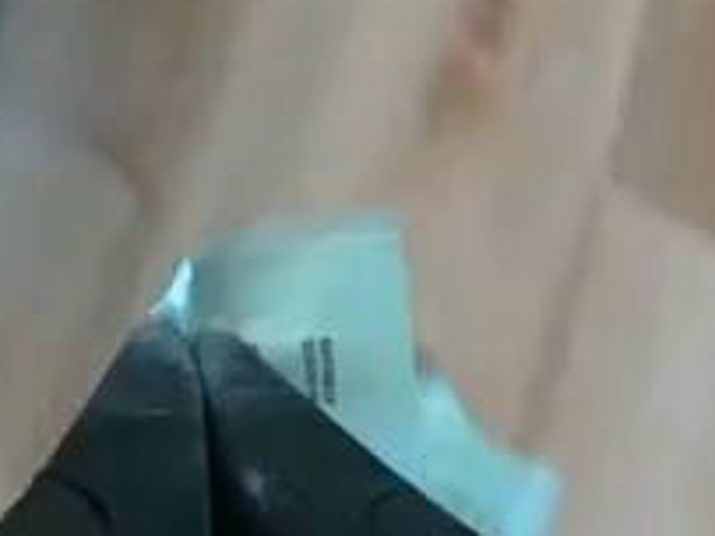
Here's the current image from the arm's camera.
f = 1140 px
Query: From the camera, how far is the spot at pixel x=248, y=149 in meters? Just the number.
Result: 0.231
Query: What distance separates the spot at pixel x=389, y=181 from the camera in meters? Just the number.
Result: 0.247
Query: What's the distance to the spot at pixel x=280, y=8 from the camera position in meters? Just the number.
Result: 0.237
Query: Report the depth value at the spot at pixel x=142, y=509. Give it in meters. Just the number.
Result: 0.073
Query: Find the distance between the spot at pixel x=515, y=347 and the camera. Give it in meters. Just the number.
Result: 0.259
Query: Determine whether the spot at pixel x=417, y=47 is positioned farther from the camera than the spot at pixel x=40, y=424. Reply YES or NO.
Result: YES
